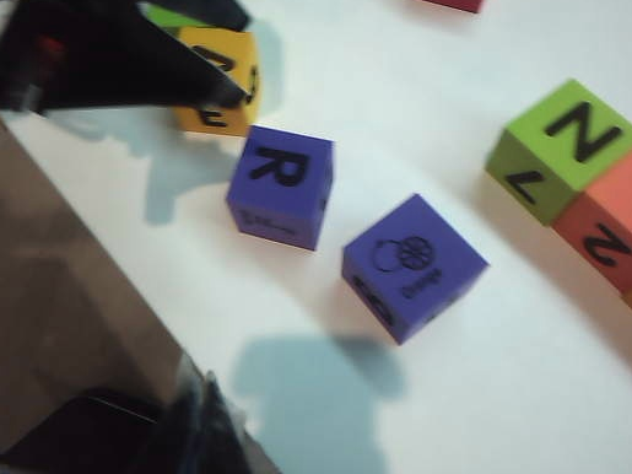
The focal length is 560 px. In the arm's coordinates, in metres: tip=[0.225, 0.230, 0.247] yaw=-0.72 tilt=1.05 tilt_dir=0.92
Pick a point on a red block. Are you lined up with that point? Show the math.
Red block: pixel (598, 222)
Going straight down, the gripper lands at: (290, 457)
Gap right in the image ≈ 0.163 m
Gap up in the image ≈ 0.108 m
Image right, in the arm's axes = (cos(yaw), sin(yaw)) = (cos(-0.72), sin(-0.72)) = (0.752, -0.659)
Image up, in the arm's axes = (-sin(yaw), cos(yaw)) = (0.659, 0.752)
Move = gap right × image right + gap up × image up = 0.163 × (0.752, -0.659) + 0.108 × (0.659, 0.752) = (0.194, -0.026) m
Target = tip + move = (0.225, 0.230) + (0.194, -0.026) = (0.419, 0.204) m
Distance to move = √(0.194² + (-0.026)²) = 0.196 m
Lined up (within 0.02 m)? 0.196 ≥ 0.02, so no
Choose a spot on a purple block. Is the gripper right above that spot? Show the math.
Purple block: pixel (410, 264)
Going straight down, the gripper lands at: (290, 457)
Gap right in the image ≈ 0.065 m
Gap up in the image ≈ 0.085 m
Image right, in the arm's axes = (cos(yaw), sin(yaw)) = (cos(-0.72), sin(-0.72)) = (0.752, -0.659)
Image up, in the arm's axes = (-sin(yaw), cos(yaw)) = (0.659, 0.752)
Move = gap right × image right + gap up × image up = 0.065 × (0.752, -0.659) + 0.085 × (0.659, 0.752) = (0.105, 0.021) m
Target = tip + move = (0.225, 0.230) + (0.105, 0.021) = (0.330, 0.251) m
Distance to move = √(0.105² + 0.021²) = 0.107 m
Lined up (within 0.02 m)? 0.107 ≥ 0.02, so no
